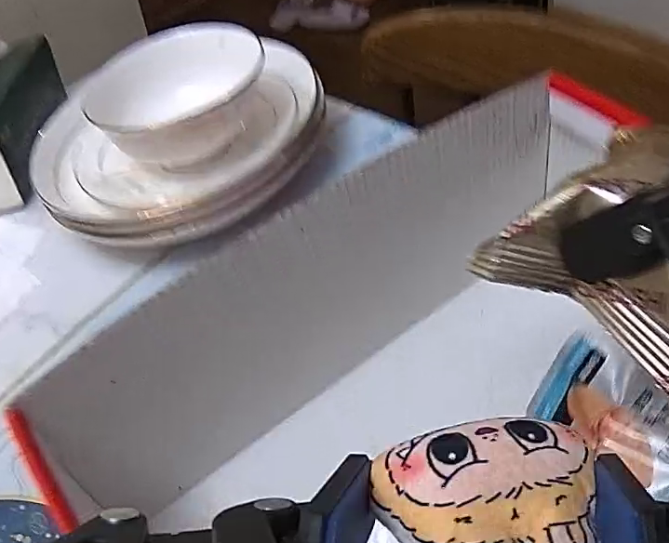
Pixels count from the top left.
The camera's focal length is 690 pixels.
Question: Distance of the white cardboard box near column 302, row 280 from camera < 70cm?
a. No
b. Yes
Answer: b. Yes

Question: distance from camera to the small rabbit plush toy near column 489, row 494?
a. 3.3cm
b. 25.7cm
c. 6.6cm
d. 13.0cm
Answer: d. 13.0cm

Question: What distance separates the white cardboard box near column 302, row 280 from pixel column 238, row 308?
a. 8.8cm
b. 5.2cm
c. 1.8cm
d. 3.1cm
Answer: d. 3.1cm

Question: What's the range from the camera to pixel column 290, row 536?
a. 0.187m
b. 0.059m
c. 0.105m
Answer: c. 0.105m

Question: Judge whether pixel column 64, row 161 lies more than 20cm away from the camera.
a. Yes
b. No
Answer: a. Yes

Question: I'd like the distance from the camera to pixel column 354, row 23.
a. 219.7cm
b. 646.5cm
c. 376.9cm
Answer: a. 219.7cm

